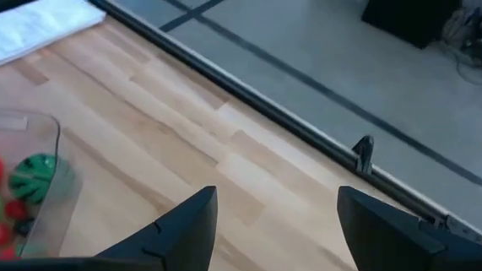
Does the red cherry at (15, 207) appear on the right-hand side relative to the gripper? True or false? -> false
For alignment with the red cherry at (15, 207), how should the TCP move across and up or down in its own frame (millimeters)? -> left: 309 mm / down: 127 mm
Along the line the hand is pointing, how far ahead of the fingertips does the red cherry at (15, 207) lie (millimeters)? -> 191 mm
